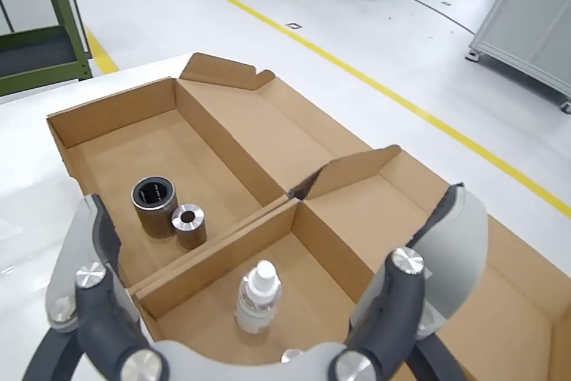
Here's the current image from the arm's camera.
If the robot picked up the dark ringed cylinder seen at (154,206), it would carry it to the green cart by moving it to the left in the frame.
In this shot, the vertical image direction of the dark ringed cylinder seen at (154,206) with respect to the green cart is down.
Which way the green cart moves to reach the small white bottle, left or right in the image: right.
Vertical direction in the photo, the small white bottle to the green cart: up.
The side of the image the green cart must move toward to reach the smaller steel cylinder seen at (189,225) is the right.
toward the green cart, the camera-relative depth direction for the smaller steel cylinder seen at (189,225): farther
